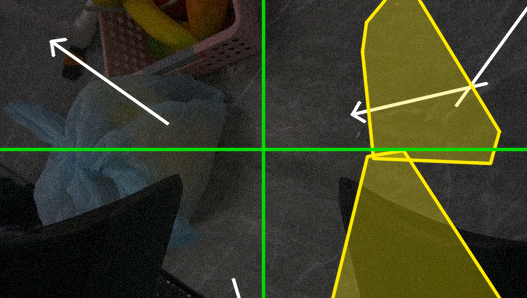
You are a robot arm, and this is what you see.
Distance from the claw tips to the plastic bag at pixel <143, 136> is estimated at 18.7 centimetres.
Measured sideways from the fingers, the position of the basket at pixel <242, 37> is 2.6 centimetres left.
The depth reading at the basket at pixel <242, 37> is 31.1 centimetres.
